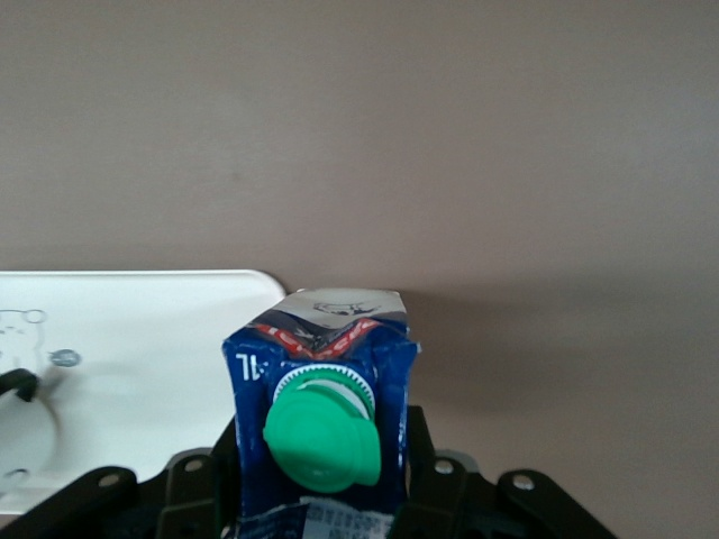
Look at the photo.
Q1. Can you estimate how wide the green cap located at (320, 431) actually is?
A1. 1.3 inches

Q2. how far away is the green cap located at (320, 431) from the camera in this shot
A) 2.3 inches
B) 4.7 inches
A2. B) 4.7 inches

